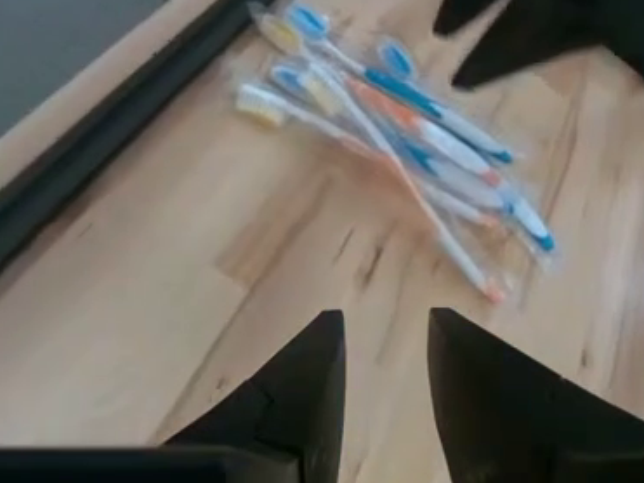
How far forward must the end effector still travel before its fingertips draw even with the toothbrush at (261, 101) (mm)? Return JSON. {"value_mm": 246}
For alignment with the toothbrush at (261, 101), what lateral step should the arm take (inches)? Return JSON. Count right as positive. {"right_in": -2.3}
